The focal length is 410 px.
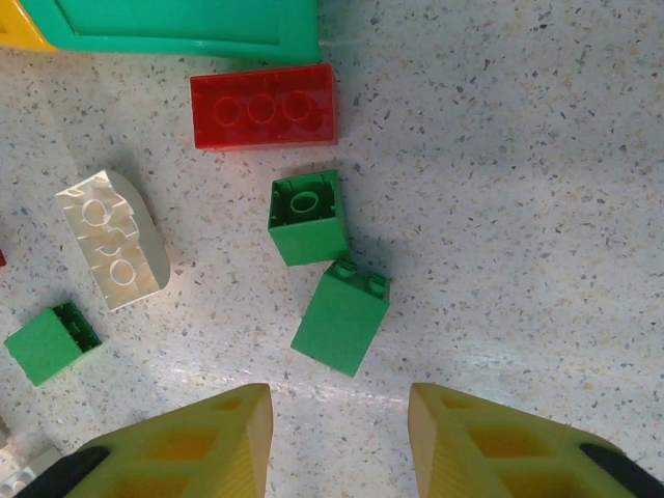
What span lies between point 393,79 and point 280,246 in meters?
0.095

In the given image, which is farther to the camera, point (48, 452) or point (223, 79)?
point (48, 452)

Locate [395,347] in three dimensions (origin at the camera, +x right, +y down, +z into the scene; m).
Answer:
(0.032, 0.048, 0.209)

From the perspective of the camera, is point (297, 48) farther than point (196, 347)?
No

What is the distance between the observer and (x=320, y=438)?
8.75 inches

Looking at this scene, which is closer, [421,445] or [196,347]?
[421,445]

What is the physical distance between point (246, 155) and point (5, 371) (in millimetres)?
202

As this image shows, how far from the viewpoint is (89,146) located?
0.216 meters

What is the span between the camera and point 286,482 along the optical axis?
0.752ft

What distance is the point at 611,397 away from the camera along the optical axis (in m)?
0.198

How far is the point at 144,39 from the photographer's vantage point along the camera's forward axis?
0.169m

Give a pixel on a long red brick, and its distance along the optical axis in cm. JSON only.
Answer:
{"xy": [264, 106], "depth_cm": 17.9}

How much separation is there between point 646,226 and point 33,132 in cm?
31.5

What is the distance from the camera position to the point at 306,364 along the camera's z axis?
21.7cm

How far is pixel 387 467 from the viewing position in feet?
0.719

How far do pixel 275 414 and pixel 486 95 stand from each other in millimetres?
195

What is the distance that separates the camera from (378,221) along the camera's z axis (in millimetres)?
201

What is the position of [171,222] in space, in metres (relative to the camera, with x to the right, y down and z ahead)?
(-0.086, -0.016, 0.216)
